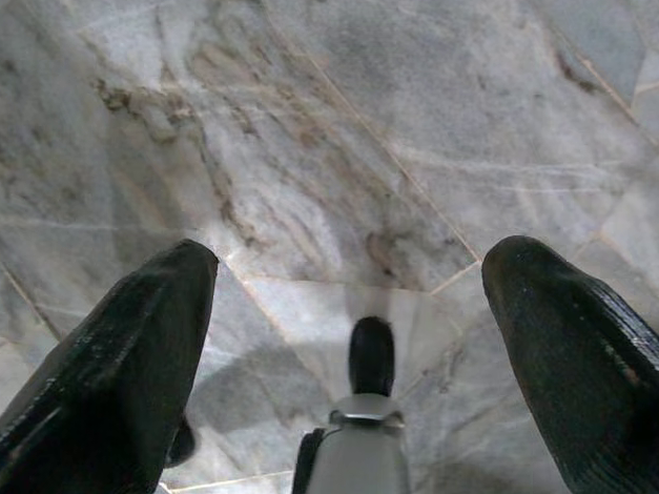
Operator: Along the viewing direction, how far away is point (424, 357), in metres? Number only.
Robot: 0.659
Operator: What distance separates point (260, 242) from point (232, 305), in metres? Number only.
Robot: 0.110
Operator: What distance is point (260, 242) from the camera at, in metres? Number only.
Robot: 0.678
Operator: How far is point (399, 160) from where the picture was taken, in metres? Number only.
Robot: 0.664
